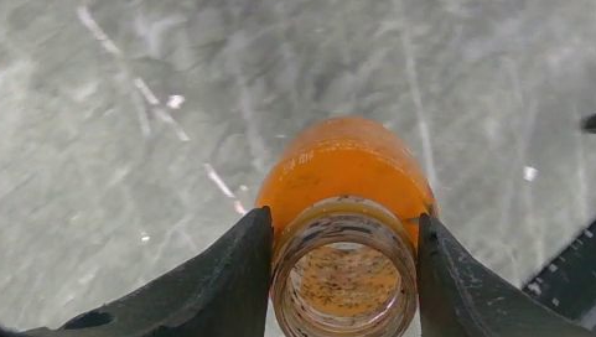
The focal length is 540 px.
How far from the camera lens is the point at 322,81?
1.031 ft

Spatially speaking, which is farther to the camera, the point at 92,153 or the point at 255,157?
the point at 255,157

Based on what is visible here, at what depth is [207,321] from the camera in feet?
0.290

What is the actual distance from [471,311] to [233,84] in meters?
0.240

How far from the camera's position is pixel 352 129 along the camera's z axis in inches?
7.52

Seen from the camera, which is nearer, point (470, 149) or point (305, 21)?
point (305, 21)

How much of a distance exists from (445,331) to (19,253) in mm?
255

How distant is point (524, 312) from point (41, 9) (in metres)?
0.267

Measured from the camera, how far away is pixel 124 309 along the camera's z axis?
86 mm

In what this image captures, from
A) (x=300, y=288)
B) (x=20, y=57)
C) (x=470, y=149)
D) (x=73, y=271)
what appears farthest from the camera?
(x=470, y=149)

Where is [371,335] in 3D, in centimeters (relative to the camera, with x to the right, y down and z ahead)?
(2.0, 4.4, 14.1)

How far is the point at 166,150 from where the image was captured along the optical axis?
299 mm

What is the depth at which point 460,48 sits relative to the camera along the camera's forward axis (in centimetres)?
33.4

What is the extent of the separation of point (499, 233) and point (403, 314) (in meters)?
0.258

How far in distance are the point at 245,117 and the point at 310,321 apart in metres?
0.181

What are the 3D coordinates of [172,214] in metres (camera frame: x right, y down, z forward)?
(-0.067, 0.025, 0.307)

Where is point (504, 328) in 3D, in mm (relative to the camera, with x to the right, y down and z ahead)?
(28, 22, 69)

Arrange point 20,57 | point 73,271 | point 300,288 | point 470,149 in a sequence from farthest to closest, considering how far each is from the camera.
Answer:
point 470,149 > point 73,271 > point 20,57 > point 300,288

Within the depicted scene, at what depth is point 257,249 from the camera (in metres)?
0.122

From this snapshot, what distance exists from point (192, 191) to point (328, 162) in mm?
160

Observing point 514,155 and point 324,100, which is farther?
point 514,155

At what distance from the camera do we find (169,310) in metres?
0.083

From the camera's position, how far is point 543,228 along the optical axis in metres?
0.381
